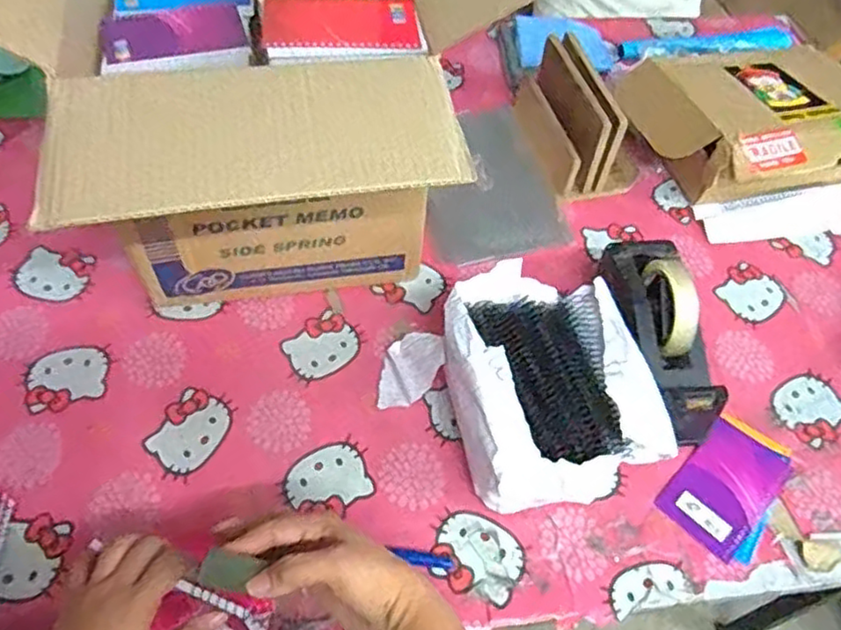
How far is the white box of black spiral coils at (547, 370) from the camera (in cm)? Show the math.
Opposite edges: (519, 257), (584, 503)
True size ≈ 24.5 cm
Size in the image = √((584 − 519)² + (503 − 257)²) = 254 px
Focal length ≈ 670 px
Distance = focal length × true size ÷ size in the image = 670 × 24.5 ÷ 254 = 64.6 cm
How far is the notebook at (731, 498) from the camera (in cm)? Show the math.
Opposite edges: (771, 439), (694, 538)
True size ≈ 12.4 cm
Size in the image = √((771 − 694)² + (538 − 439)²) = 125 px
Distance = focal length × true size ÷ size in the image = 670 × 12.4 ÷ 125 = 66.5 cm
